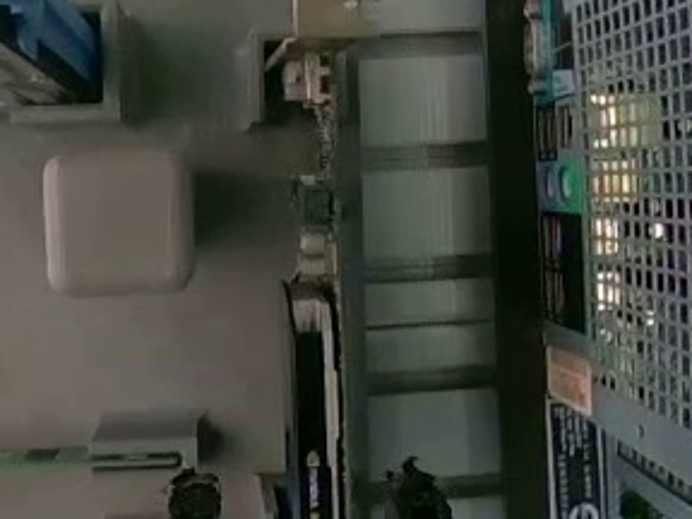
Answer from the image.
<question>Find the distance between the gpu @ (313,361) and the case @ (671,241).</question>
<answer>3.7in.</answer>
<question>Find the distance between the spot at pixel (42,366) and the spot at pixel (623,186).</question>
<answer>7.8in.</answer>
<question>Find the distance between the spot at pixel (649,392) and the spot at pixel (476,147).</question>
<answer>4.7in.</answer>
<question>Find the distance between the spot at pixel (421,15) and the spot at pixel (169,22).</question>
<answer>3.5in.</answer>
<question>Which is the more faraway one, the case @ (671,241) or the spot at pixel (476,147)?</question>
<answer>The spot at pixel (476,147).</answer>
